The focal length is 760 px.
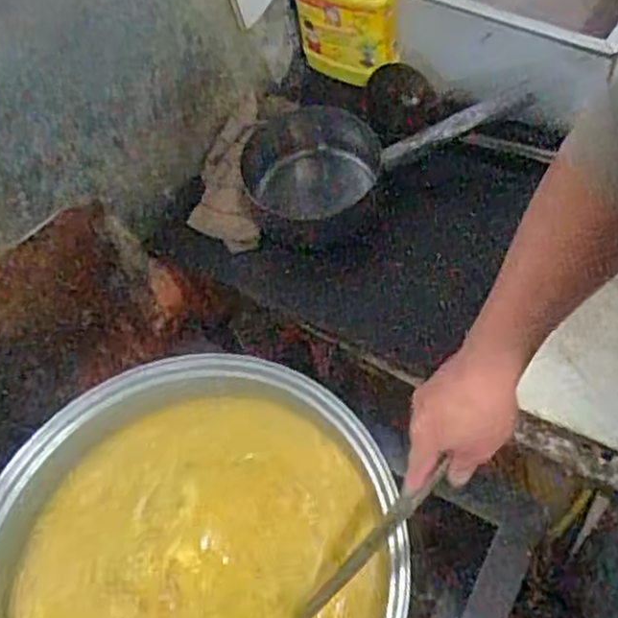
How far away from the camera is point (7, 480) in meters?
0.92

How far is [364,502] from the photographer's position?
2.771 ft

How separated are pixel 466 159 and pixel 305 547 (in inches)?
20.72

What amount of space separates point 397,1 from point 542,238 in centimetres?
59.3

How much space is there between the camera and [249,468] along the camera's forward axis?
920mm

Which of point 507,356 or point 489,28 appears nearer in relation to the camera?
point 507,356

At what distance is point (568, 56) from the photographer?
3.492 feet

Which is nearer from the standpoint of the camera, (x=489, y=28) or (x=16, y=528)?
(x=16, y=528)

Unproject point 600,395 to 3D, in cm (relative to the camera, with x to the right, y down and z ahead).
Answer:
(33.1, 9.7, 84.5)

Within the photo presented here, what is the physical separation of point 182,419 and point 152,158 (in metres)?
0.33

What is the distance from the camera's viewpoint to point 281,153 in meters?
1.03

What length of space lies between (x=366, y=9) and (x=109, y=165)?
0.41 metres

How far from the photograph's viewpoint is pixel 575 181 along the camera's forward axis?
0.53 m

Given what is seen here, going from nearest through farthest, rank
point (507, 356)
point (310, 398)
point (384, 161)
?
point (507, 356), point (310, 398), point (384, 161)

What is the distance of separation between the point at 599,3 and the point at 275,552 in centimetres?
104.8

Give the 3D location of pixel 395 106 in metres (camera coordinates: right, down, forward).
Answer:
(0.129, -0.300, 1.088)

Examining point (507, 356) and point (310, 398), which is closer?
point (507, 356)

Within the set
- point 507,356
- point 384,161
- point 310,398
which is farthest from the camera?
point 384,161

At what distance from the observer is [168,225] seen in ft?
3.44

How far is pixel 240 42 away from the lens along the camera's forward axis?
1.02m

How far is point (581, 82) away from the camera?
43.13 inches

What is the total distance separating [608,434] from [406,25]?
1.990 feet

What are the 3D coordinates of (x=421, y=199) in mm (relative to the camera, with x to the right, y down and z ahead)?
(155, -152, 1017)
